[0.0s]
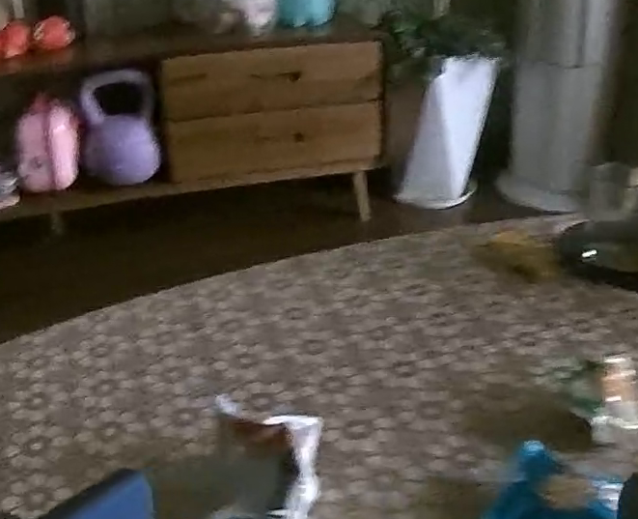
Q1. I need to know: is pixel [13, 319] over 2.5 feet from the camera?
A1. yes

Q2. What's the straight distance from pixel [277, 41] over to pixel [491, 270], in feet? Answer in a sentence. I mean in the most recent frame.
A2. They're about 3.6 feet apart.

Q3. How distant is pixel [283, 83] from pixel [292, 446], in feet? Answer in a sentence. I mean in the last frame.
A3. I get 4.3 feet.

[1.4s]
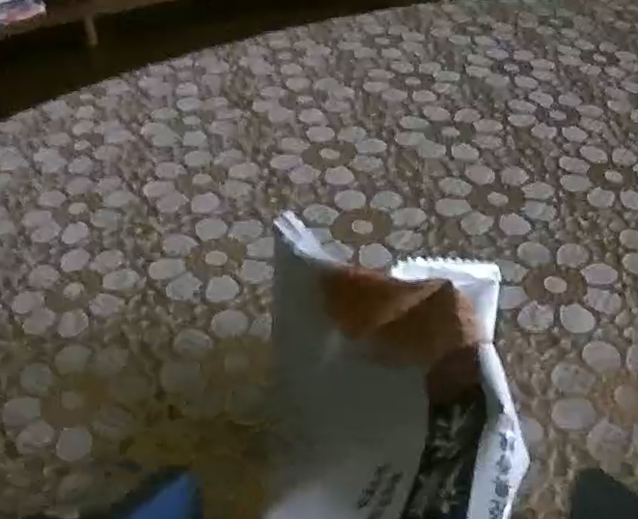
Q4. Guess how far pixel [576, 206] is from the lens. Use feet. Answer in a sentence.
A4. The depth is 0.8 feet.

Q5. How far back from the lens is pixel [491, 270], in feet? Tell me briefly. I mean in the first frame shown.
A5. Depth: 1.9 feet.

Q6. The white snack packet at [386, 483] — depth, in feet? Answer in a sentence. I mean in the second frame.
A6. It's 0.4 feet away.

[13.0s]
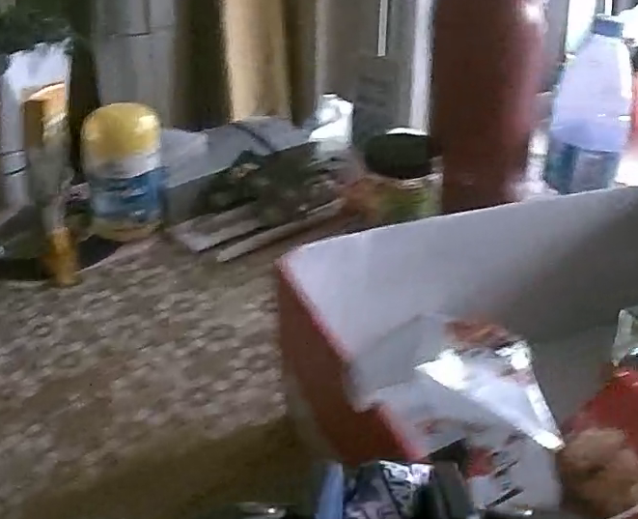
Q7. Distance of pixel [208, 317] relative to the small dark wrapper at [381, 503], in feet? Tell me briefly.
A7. ~1.3 feet

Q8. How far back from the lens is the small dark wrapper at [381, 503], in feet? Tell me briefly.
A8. Estimated at 0.4 feet.

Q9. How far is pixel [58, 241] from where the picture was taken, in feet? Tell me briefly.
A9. Roughly 1.8 feet.

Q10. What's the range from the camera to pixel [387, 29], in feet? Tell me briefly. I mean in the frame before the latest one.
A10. 1.2 feet.

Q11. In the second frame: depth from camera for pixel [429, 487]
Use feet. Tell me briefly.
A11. Depth: 0.4 feet.

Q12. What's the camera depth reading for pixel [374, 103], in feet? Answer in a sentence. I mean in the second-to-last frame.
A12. I'd say 1.0 feet.

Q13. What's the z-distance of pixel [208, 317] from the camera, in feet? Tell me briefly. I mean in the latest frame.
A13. Around 1.7 feet.

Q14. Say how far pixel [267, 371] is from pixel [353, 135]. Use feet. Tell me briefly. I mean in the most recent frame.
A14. approx 1.0 feet

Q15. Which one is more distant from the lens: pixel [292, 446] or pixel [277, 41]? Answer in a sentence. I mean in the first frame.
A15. Pixel [277, 41] lies farther out.

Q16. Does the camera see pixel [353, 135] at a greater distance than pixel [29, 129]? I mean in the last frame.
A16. yes

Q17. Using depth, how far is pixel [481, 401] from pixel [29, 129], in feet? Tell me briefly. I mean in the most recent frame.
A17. approx 1.3 feet

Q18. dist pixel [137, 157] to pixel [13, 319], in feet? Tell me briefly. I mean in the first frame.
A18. Estimated: 1.5 feet.

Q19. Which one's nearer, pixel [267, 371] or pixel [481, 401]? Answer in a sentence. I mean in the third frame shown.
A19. Pixel [481, 401] is in front.

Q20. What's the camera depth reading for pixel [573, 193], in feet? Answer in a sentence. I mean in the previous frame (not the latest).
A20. The camera is 0.8 feet from pixel [573, 193].

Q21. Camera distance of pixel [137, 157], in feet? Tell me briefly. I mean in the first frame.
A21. Estimated at 5.2 feet.

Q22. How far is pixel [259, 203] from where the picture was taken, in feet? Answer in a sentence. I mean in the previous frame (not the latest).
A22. That's 0.8 feet.

